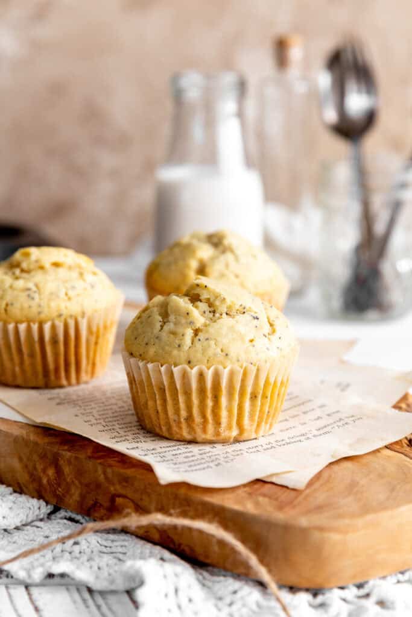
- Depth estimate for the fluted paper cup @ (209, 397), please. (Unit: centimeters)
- 54.3 cm.
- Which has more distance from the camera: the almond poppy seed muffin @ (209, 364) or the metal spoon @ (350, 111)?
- The metal spoon.
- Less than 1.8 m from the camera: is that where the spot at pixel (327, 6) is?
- Yes.
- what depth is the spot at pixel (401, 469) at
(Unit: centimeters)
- 51.8 cm.
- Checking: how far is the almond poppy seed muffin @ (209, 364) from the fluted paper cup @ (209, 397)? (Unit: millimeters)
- 15 mm.
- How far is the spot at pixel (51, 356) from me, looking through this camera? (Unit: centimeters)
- 60.6 cm.
